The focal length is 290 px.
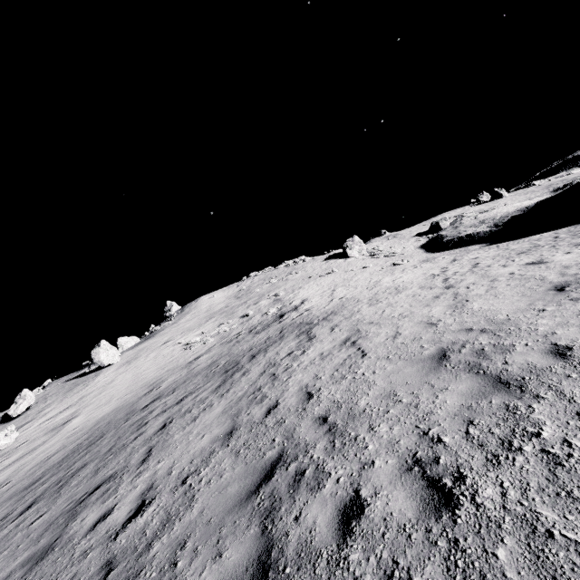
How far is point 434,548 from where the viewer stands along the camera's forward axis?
103 inches

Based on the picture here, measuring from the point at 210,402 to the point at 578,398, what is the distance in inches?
363

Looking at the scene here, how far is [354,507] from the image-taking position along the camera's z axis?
11.3 ft

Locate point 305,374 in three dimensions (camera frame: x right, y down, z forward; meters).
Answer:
(0.46, 2.47, 8.46)

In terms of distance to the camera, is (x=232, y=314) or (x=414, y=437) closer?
(x=414, y=437)

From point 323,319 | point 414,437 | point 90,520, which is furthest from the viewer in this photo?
point 323,319

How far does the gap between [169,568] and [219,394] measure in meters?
6.38

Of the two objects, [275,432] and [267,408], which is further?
[267,408]

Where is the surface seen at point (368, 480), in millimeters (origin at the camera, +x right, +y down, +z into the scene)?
(1009, 2455, 3732)

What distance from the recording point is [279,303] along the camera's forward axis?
29250mm

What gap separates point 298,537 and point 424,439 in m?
2.04

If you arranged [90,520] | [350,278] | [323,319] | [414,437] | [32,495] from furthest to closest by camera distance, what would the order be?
[350,278]
[323,319]
[32,495]
[90,520]
[414,437]

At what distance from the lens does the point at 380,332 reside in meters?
9.45

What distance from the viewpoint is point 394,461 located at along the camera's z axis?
3830mm

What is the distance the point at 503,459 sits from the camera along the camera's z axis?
319cm

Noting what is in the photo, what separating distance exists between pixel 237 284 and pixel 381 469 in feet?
174

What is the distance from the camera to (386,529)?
9.86ft

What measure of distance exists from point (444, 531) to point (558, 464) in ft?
4.36

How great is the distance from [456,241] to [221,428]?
3191cm

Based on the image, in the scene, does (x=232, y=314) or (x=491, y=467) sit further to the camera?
(x=232, y=314)

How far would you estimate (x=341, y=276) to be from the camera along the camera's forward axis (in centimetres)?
3266

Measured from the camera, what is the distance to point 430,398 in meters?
4.88

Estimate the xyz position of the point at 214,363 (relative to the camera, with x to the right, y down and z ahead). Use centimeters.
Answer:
(-410, 400, 1571)
